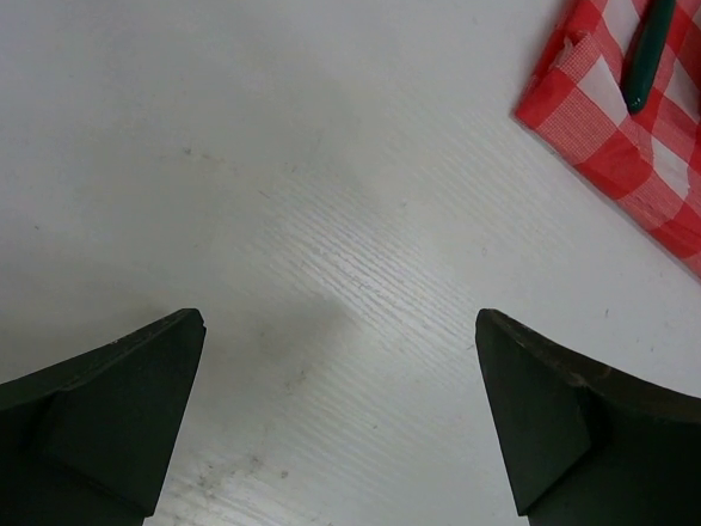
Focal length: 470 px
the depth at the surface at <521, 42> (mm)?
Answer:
Estimated at 234 millimeters.
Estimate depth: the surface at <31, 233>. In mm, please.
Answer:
Its depth is about 154 millimeters.
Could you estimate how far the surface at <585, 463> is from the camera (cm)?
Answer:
Roughly 8 centimeters.
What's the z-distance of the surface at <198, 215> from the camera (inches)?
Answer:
Looks like 7 inches.
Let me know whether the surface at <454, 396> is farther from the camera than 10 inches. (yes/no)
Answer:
no
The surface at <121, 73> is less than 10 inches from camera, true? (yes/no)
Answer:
yes
